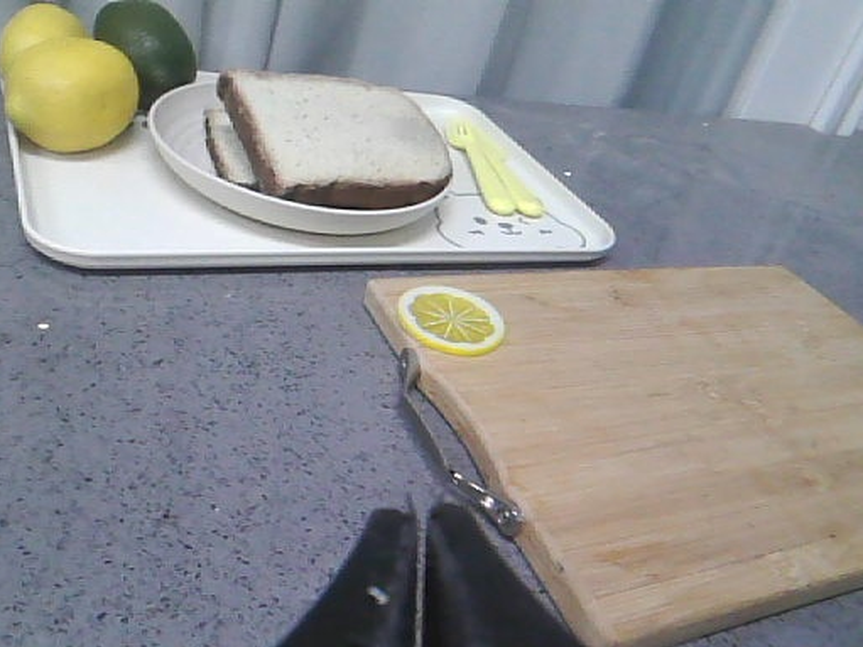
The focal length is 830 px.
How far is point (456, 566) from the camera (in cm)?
9.7
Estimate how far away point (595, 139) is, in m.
0.786
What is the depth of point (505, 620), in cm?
8.4
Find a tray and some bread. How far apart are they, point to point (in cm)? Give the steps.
Tray: at (103, 210), depth ≈ 46.6 cm
Bread: at (336, 142), depth ≈ 50.7 cm
Gap across the image ≈ 13.6 cm
Depth gap = 50.7 − 46.6 = 4.1 cm
Straight-line distance = √(gap across the image² + depth gap²) = √(13.6² + 4.1²) = 14.2 cm
